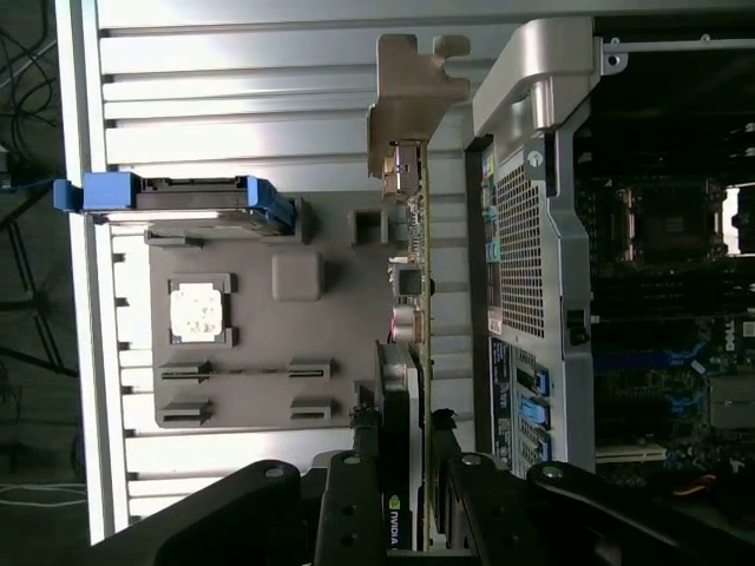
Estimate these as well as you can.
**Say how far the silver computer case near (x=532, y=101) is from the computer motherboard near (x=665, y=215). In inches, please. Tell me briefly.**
8.6 inches

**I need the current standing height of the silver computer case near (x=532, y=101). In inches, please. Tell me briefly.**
I'd say 6.5 inches.

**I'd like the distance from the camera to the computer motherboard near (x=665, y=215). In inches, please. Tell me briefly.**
The depth is 15.8 inches.

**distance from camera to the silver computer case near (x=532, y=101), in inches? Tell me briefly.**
Roughly 10.3 inches.

